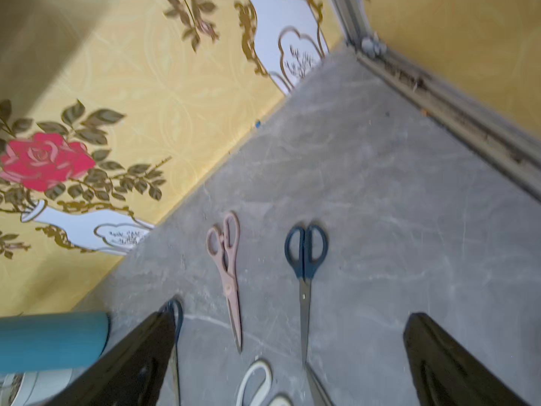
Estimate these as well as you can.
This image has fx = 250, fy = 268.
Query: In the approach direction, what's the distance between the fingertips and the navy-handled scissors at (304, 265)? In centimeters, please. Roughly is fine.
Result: 21 cm or so.
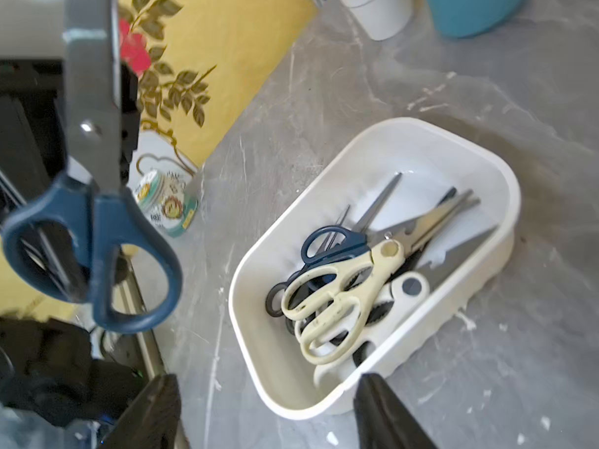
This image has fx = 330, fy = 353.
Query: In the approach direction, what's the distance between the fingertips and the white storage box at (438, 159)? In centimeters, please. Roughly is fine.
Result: 24 cm or so.
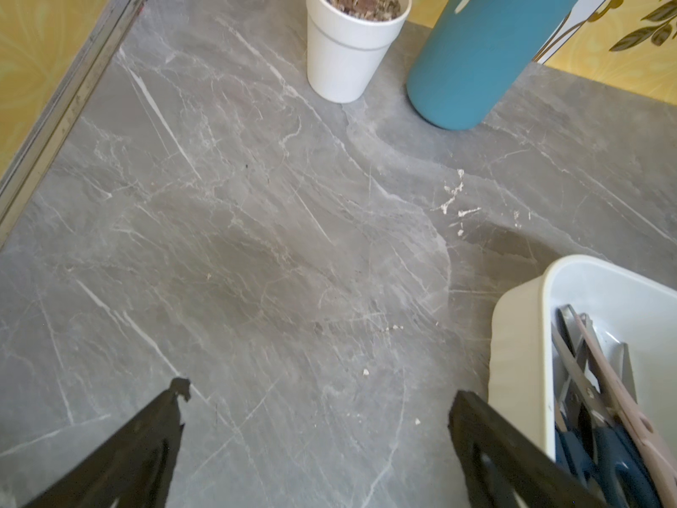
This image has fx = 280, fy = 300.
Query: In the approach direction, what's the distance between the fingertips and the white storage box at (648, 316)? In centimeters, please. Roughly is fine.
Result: 12 cm or so.
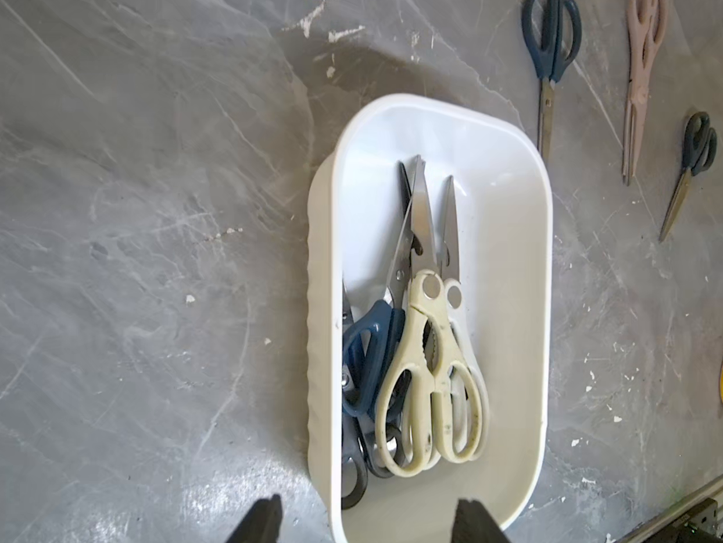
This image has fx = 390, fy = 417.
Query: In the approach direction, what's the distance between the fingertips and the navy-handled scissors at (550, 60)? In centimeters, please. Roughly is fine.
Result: 32 cm or so.
